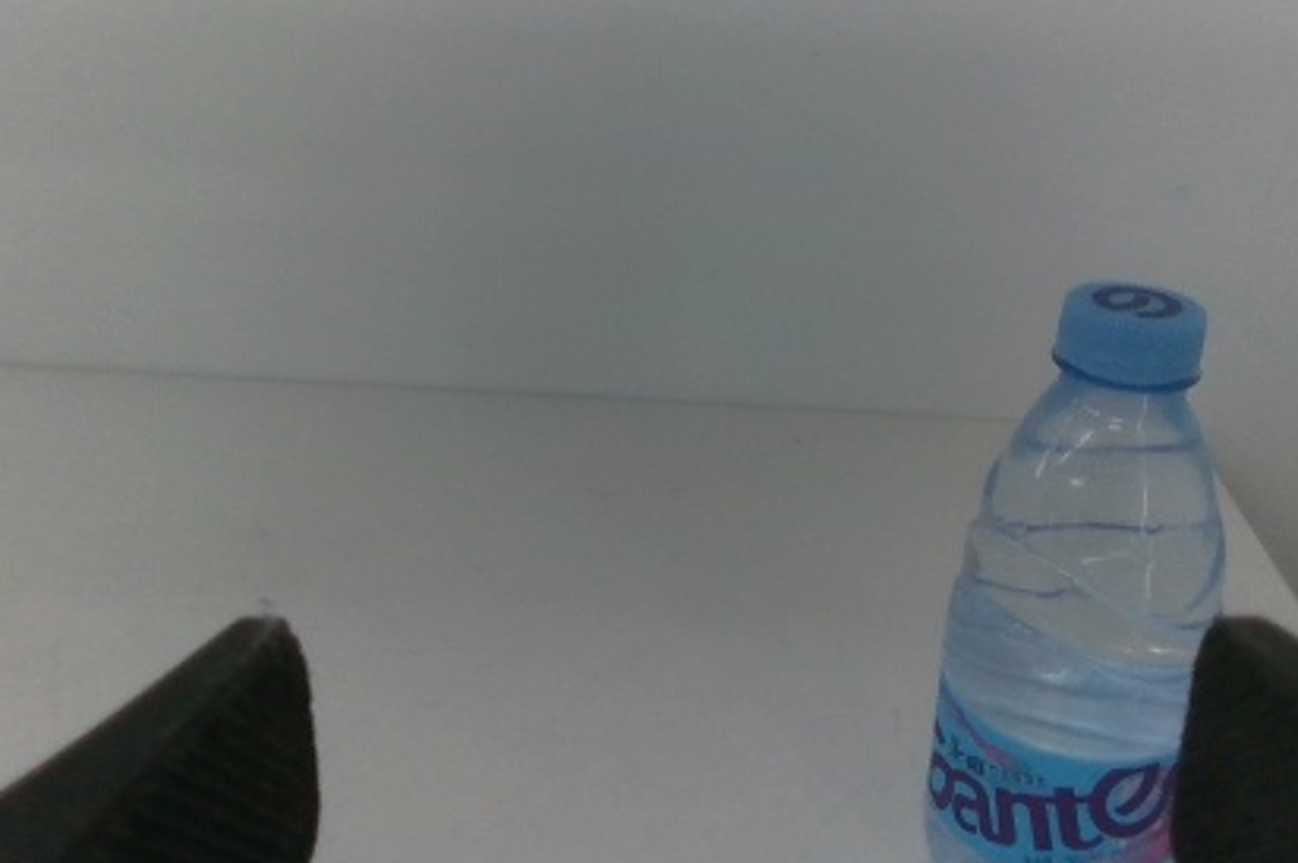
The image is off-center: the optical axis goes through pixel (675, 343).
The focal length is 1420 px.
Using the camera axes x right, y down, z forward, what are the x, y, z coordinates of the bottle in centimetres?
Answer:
(9.4, 5.9, 32.6)
